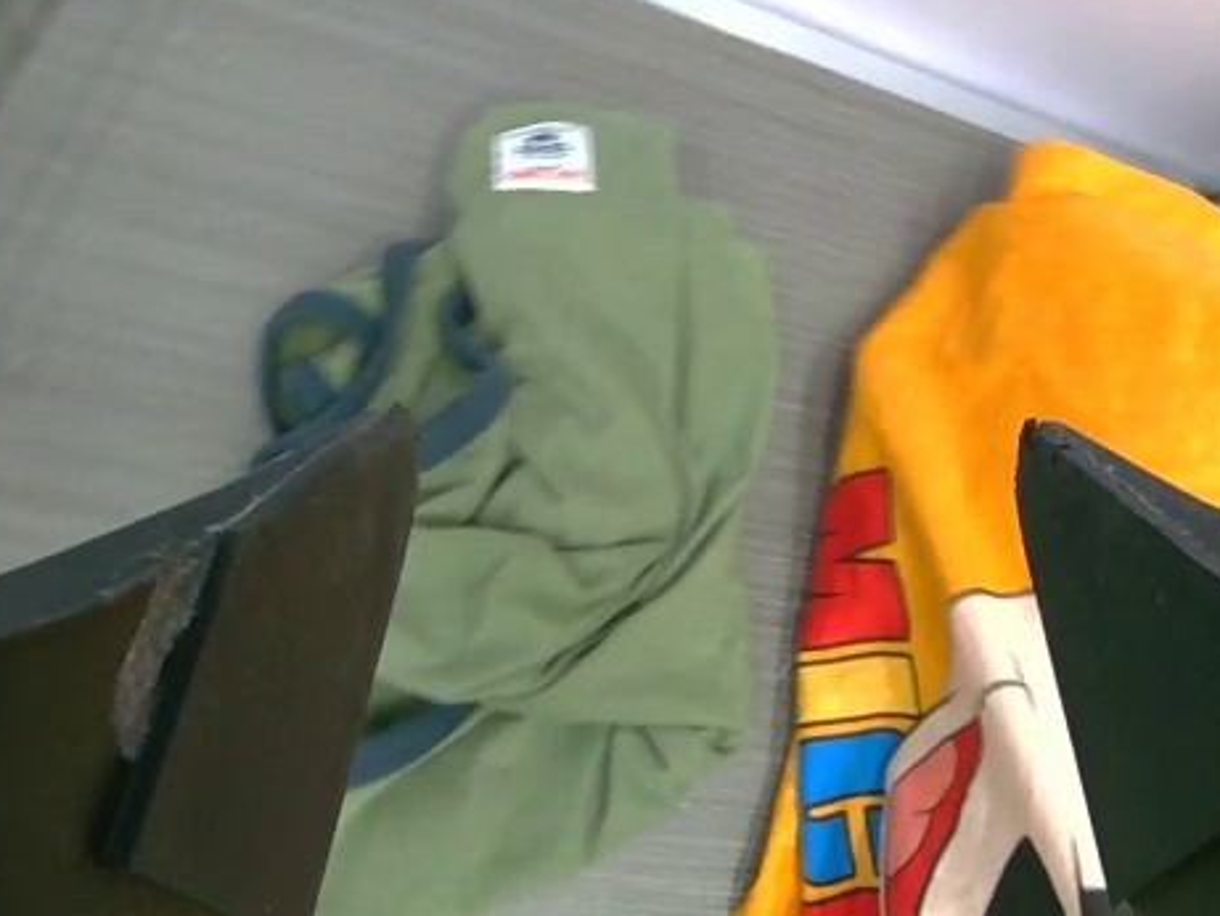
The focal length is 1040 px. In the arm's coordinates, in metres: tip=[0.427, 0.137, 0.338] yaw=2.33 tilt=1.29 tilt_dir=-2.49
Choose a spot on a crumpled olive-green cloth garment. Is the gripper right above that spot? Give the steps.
Crumpled olive-green cloth garment: pixel (594, 456)
Spot straight below the gripper: (473, 631)
Offset right in the picture ≈ 0.039 m
Offset up in the picture ≈ 0.068 m
Picture right, in the arm's axes = (cos(yaw), sin(yaw)) = (cos(2.33), sin(2.33)) = (-0.688, 0.725)
Picture up, in the arm's axes = (-sin(yaw), cos(yaw)) = (-0.725, -0.688)
Move = offset right * picture right + offset up * picture up = 0.039 * (-0.688, 0.725) + 0.068 * (-0.725, -0.688) = (-0.076, -0.019) m
Target = tip + move = (0.427, 0.137) + (-0.076, -0.019) = (0.351, 0.118) m
Distance to move = sqrt((-0.076)^2 + (-0.019)^2) = 0.078 m
Lined up (within 0.02 m)? 0.078 >= 0.02, so no
